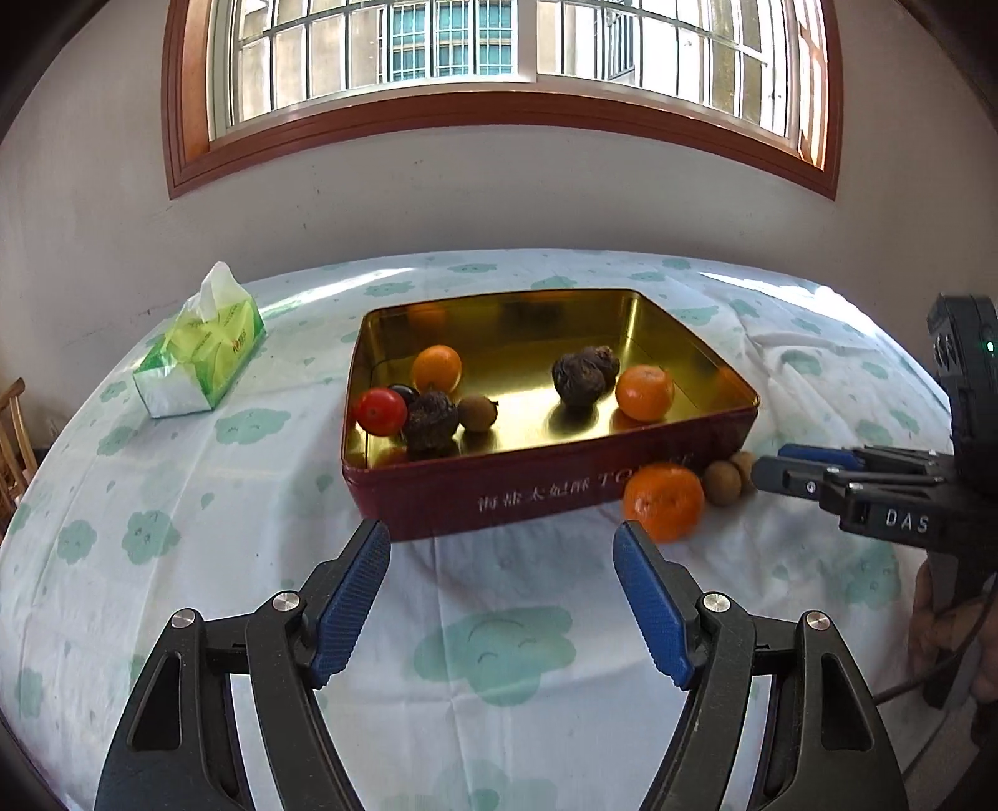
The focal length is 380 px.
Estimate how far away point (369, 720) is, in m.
0.113
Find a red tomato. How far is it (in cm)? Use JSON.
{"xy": [379, 412], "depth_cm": 20.7}
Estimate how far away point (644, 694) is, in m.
0.121
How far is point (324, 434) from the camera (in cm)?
24.3
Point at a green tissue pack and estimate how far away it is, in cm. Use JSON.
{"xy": [188, 370], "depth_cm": 23.8}
